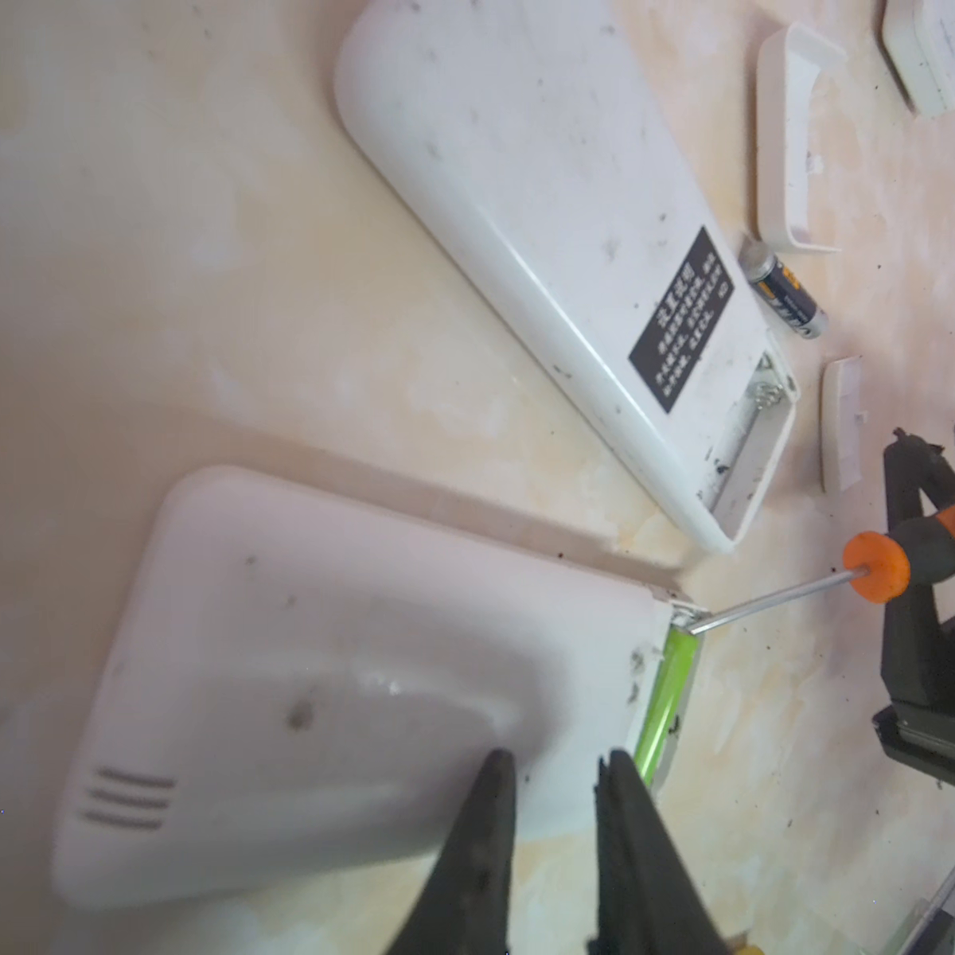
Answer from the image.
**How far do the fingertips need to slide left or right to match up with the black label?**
Estimate: 0.031 metres to the right.

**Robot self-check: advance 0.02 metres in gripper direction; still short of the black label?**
yes

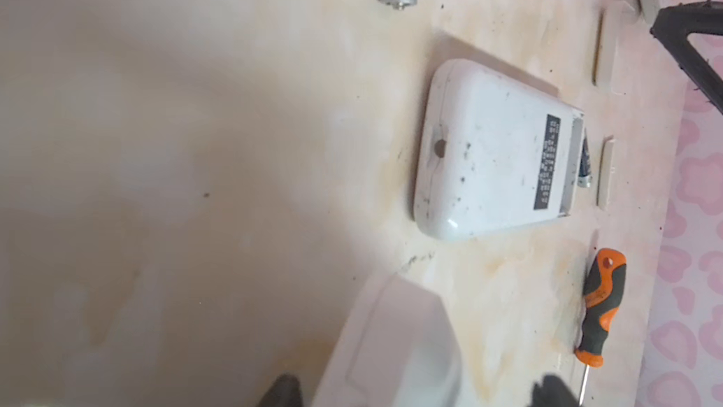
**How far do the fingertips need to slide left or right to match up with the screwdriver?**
Estimate: 0.139 metres to the right.

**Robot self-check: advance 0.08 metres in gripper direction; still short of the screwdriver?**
yes

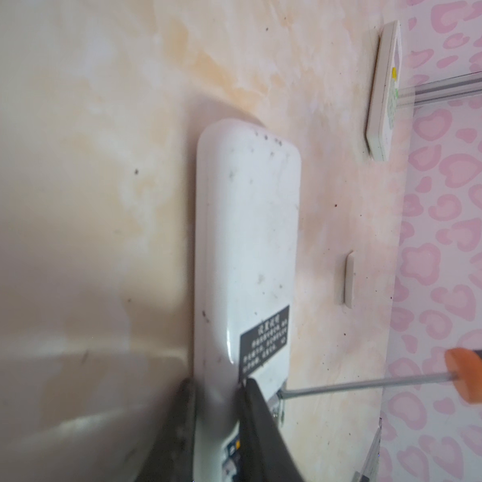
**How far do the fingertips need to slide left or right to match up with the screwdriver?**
Estimate: 0.097 metres to the right.

